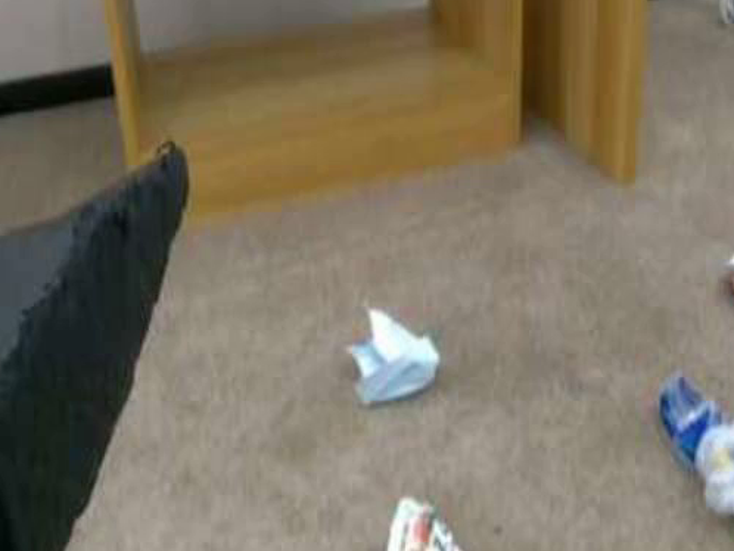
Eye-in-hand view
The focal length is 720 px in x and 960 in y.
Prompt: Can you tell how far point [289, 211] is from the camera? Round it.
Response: Close to 1.00m.

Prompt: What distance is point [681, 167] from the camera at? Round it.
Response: Close to 1.01m.

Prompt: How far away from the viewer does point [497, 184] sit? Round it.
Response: It's about 1.01m away.

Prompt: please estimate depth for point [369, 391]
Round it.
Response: About 0.71m from the camera.

